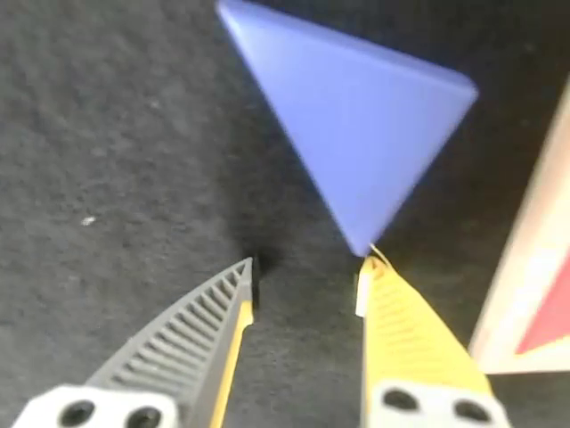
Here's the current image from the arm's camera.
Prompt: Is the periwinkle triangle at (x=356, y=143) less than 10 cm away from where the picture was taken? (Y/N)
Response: Y.

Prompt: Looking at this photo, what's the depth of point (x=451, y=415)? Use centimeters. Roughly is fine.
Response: 7 cm.

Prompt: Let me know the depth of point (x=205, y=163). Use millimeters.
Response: 92 mm.

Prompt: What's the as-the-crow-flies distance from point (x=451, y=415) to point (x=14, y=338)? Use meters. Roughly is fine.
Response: 0.15 m.

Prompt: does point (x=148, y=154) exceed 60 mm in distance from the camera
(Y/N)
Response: Y.

